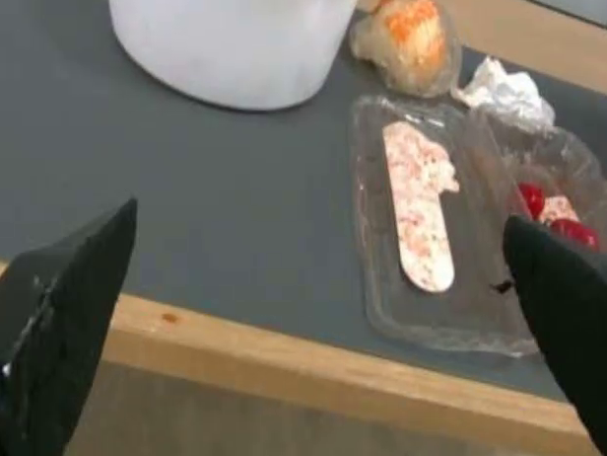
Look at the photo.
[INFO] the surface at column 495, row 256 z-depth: 330 mm
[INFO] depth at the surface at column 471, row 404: 261 mm
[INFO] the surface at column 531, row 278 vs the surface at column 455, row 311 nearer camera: the surface at column 531, row 278
